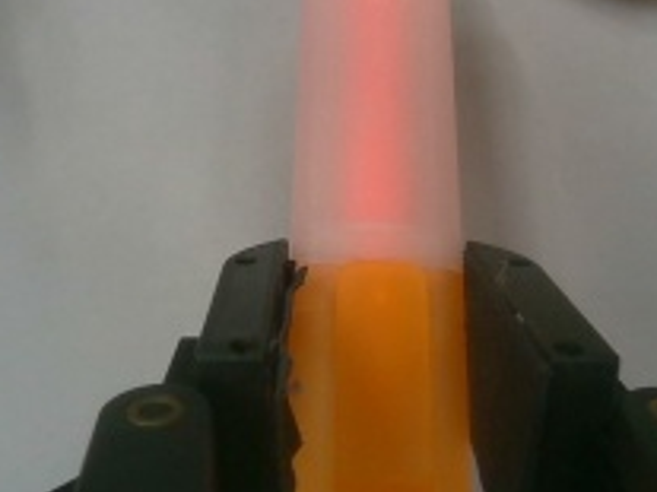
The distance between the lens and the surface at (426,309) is 3 inches.
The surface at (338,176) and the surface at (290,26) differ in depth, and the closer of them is the surface at (338,176).
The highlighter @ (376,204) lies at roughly 3 inches from the camera.
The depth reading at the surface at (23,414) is 6 inches.
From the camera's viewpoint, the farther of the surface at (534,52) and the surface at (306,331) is the surface at (534,52).
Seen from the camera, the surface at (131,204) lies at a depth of 6 inches.
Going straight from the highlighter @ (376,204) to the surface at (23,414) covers 4 inches.
